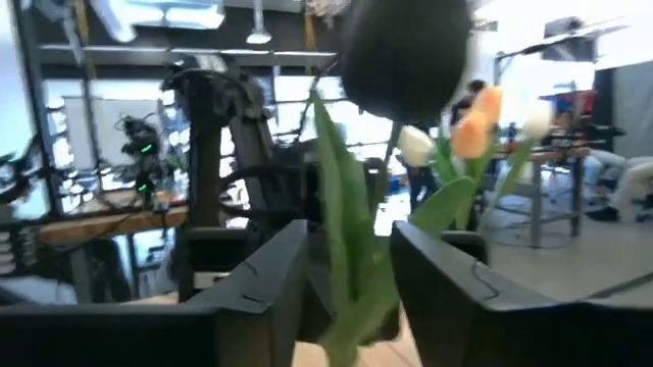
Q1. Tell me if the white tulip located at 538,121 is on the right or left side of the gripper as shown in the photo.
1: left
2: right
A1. 2

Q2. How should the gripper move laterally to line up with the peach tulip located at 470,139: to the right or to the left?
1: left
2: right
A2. 2

